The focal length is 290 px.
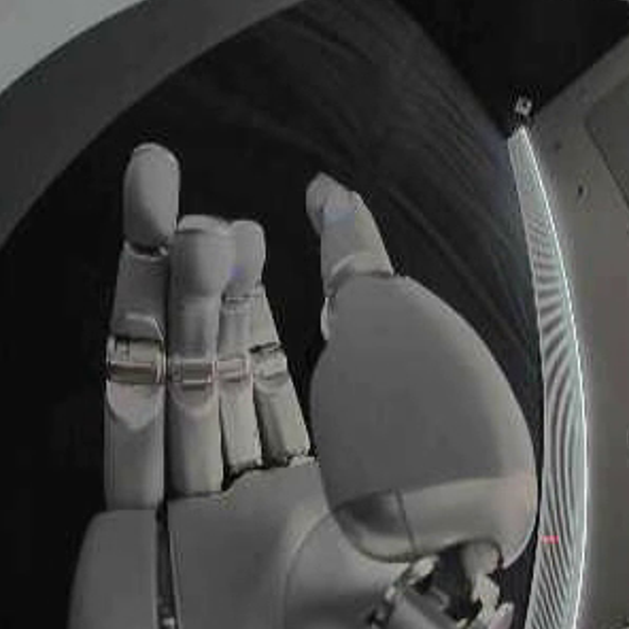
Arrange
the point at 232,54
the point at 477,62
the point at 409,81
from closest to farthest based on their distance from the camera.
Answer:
1. the point at 232,54
2. the point at 409,81
3. the point at 477,62

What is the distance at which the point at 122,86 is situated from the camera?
23.8cm

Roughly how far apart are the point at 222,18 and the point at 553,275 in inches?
78.83

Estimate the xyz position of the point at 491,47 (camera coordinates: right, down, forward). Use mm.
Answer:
(1722, -2032, 1976)

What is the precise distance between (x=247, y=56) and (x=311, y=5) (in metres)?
0.70

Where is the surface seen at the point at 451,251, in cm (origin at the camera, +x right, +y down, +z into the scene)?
(56.8, -20.5, 110.1)

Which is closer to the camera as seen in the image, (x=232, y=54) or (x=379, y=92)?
(x=232, y=54)

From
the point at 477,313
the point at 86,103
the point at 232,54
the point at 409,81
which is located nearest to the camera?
the point at 86,103

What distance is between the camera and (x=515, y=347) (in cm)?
118.3

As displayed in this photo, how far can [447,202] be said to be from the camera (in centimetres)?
120.3

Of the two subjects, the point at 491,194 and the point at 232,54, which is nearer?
the point at 232,54

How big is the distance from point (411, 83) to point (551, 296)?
1337 millimetres

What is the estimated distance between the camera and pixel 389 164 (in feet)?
3.45

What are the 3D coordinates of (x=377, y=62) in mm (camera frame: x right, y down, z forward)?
(343, -1089, 1300)

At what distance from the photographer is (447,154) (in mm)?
1373

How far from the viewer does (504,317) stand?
120.0cm

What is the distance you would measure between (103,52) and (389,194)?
3.141ft

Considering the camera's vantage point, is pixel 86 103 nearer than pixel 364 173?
Yes

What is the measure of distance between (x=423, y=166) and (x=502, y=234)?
691mm

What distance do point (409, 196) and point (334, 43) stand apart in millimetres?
738

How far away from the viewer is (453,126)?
1573 mm

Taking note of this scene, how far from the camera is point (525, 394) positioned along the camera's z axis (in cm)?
114.0

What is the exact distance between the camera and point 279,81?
2.883 feet
